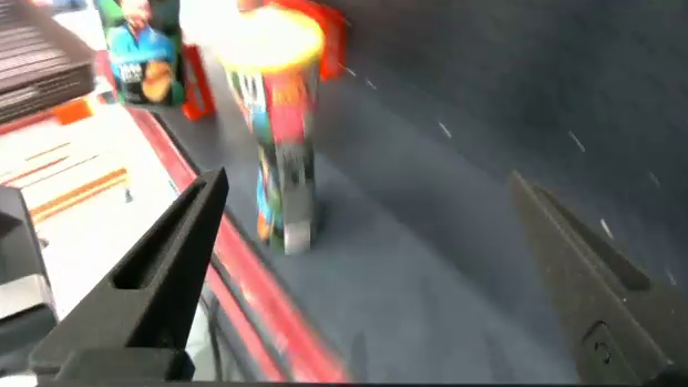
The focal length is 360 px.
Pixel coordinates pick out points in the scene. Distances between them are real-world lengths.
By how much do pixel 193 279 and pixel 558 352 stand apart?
325 millimetres

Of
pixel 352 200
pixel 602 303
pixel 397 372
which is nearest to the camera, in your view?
pixel 602 303

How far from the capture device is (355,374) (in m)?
0.286

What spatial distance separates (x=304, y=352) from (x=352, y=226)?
131 mm

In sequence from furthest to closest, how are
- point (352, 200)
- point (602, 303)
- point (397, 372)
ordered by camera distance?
point (352, 200) → point (397, 372) → point (602, 303)

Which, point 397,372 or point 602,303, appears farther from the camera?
point 397,372

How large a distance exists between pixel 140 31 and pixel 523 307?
0.450 metres

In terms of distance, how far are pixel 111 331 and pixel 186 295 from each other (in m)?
0.023

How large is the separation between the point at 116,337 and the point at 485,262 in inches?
13.63

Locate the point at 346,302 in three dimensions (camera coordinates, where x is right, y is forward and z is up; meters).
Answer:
(0.002, 0.323, -0.097)

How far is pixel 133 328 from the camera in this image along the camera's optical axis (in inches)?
2.67

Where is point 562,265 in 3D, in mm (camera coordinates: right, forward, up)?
(57, 93, -19)

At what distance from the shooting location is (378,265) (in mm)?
348

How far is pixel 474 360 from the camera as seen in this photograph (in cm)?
29.5

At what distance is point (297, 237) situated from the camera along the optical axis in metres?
0.355

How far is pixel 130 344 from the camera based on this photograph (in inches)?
2.58

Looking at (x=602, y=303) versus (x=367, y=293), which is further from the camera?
(x=367, y=293)

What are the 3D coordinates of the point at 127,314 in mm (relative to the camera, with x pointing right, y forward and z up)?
(-42, 70, -24)

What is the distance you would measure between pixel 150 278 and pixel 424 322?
27.5 centimetres

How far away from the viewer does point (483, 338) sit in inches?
12.12

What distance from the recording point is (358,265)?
0.346 m

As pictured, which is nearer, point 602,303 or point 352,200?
point 602,303

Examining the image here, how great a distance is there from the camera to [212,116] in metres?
0.480
